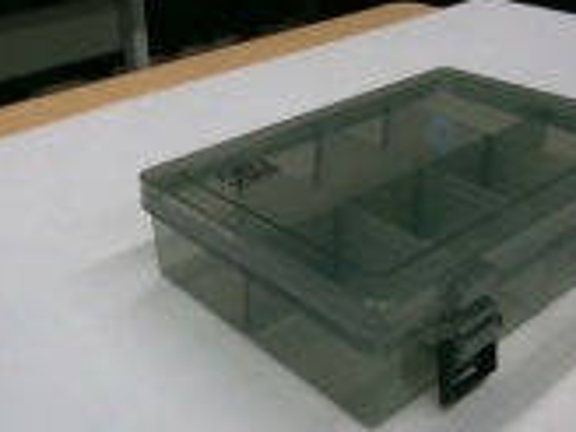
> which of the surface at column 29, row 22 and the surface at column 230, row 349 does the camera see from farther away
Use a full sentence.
Of the surface at column 29, row 22 and the surface at column 230, row 349, the one with the larger depth is the surface at column 29, row 22.
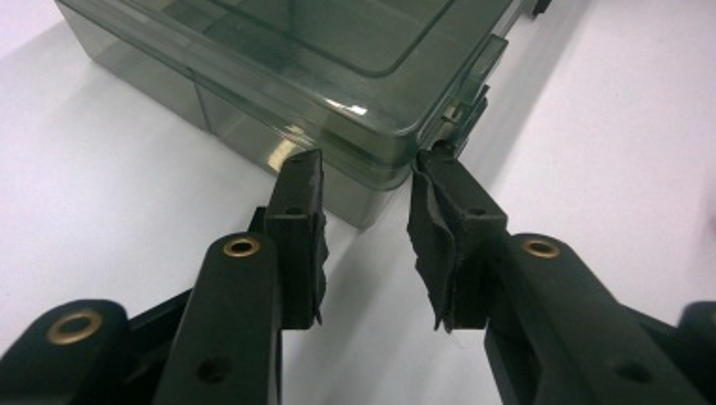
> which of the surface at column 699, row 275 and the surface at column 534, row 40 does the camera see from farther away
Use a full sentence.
Of the surface at column 699, row 275 and the surface at column 534, row 40, the one with the larger depth is the surface at column 534, row 40.
